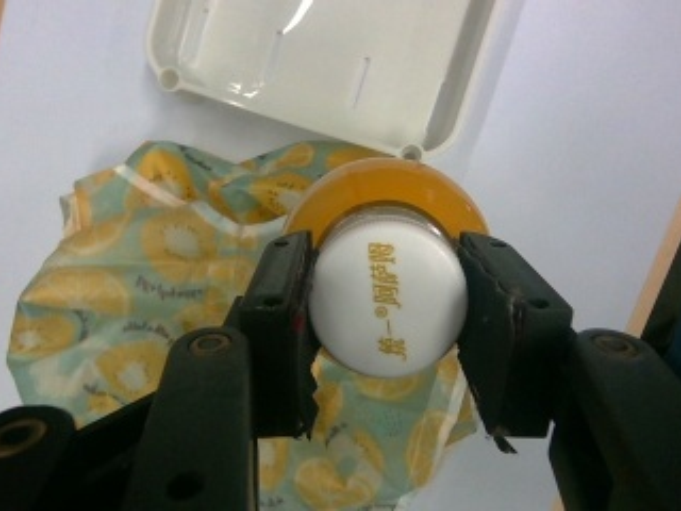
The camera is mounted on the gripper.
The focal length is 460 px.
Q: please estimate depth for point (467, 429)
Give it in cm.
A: 28.7
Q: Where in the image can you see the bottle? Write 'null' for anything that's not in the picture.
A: (388, 299)
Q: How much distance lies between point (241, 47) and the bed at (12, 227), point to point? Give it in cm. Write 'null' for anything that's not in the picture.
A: null
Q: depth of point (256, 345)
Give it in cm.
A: 7.7
